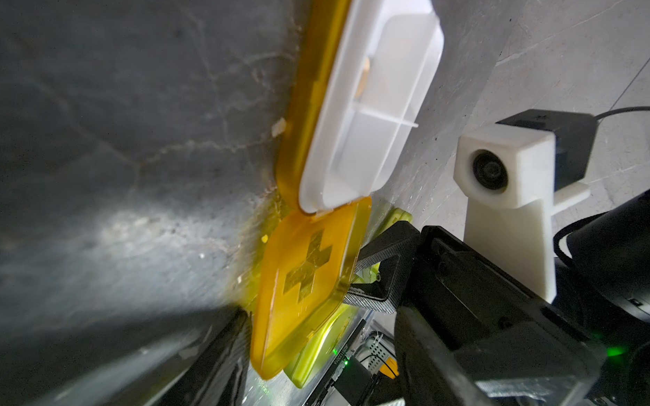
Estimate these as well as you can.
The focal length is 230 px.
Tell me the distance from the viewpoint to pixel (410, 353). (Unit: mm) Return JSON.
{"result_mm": 76}
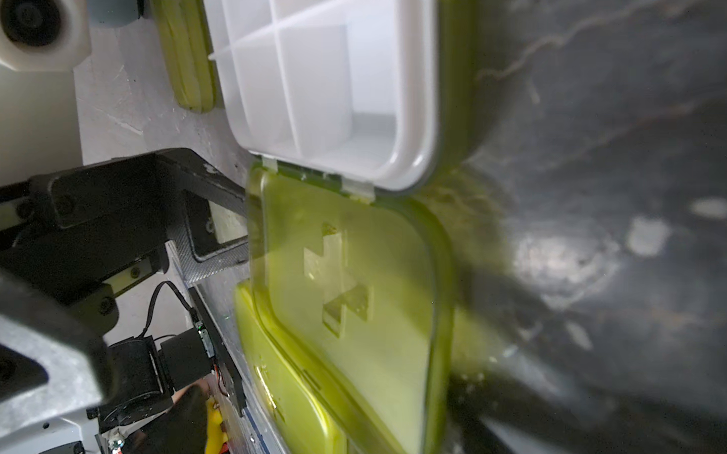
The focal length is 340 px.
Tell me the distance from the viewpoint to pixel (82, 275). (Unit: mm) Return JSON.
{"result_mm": 135}
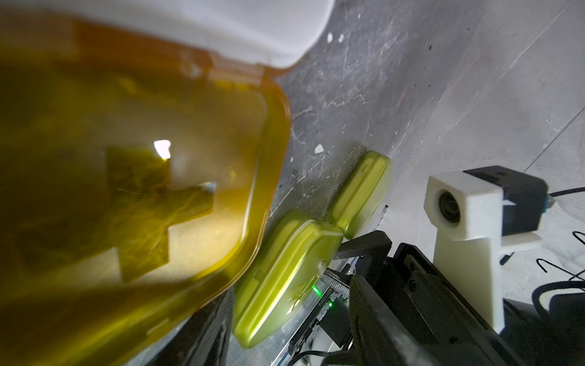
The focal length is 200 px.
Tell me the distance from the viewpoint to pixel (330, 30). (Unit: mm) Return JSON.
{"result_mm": 69}
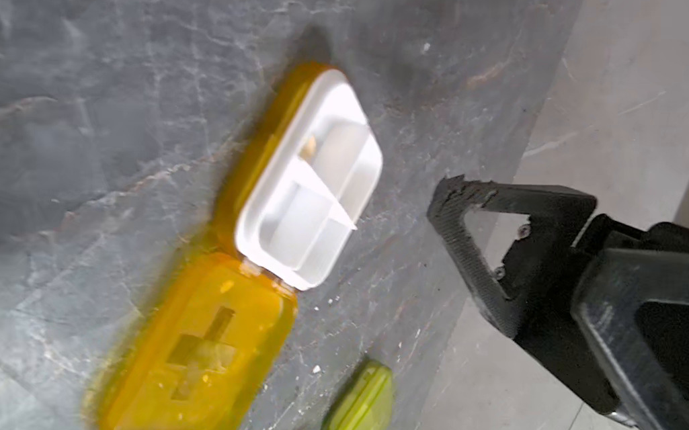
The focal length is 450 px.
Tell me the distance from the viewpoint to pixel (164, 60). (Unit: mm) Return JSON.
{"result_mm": 112}
